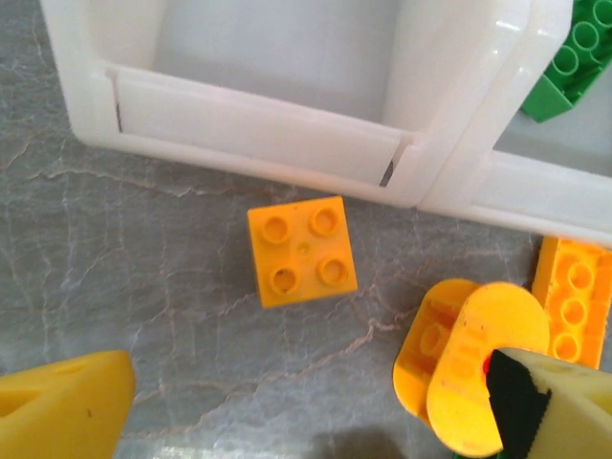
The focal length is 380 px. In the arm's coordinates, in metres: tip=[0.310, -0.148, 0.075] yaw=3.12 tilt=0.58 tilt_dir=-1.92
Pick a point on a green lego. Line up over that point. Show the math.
Green lego: at (580, 61)
Where the gripper would land: (275, 329)
Error right in the picture ≈ 0.132 m
Error up in the picture ≈ 0.114 m
Picture right, in the arm's axes = (cos(yaw), sin(yaw)) = (cos(3.12), sin(3.12)) = (-1.000, 0.022)
Picture up, in the arm's axes = (-sin(yaw), cos(yaw)) = (-0.022, -1.000)
Move = error right × picture right + error up × picture up = 0.132 × (-1.000, 0.022) + 0.114 × (-0.022, -1.000) = (-0.135, -0.111) m
Goal = tip + move = (0.310, -0.148) + (-0.135, -0.111) = (0.175, -0.259) m
Distance to move = √((-0.135)² + (-0.111)²) = 0.175 m
Already lined up (within 0.02 m)? 0.175 ≥ 0.02, so no
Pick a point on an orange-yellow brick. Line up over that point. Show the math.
Orange-yellow brick: at (302, 255)
Where the gripper would land: (275, 329)
Error right in the picture ≈ 0.004 m
Error up in the picture ≈ 0.029 m
Picture right, in the arm's axes = (cos(yaw), sin(yaw)) = (cos(3.12), sin(3.12)) = (-1.000, 0.022)
Picture up, in the arm's axes = (-sin(yaw), cos(yaw)) = (-0.022, -1.000)
Move = error right × picture right + error up × picture up = 0.004 × (-1.000, 0.022) + 0.029 × (-0.022, -1.000) = (-0.005, -0.029) m
Goal = tip + move = (0.310, -0.148) + (-0.005, -0.029) = (0.305, -0.177) m
Distance to move = √((-0.005)² + (-0.029)²) = 0.029 m
Already lined up (within 0.02 m)? 0.029 ≥ 0.02, so no
